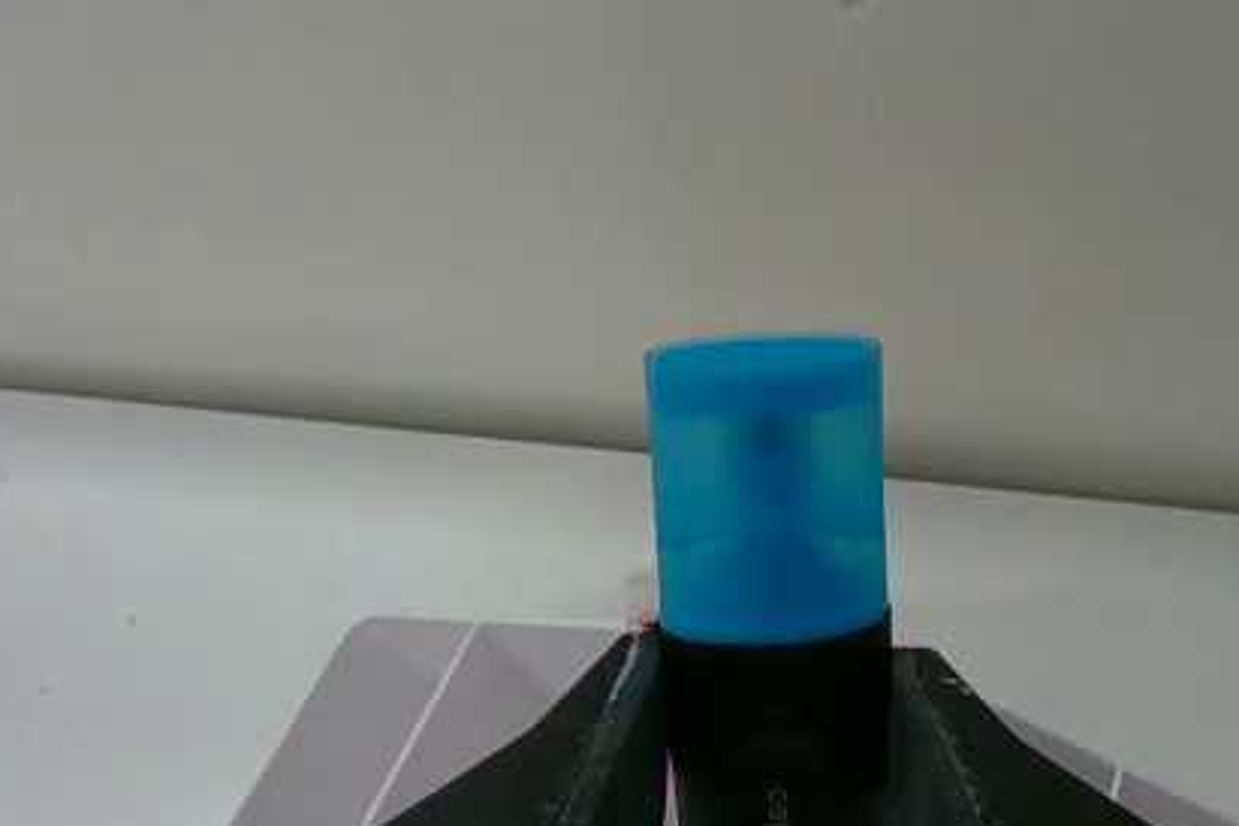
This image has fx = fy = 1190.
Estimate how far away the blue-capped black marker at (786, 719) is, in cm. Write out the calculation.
Actual span ≈ 2.1 cm
Opposite edges: (669, 726), (888, 714)
Apparent span = √((888 − 669)² + (726 − 714)²) = 219 px
Distance = focal length × actual span / apparent span = 1190 × 2.1 / 219 = 11.4 cm
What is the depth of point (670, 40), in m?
0.274
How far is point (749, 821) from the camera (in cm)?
12.5
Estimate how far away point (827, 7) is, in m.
0.259
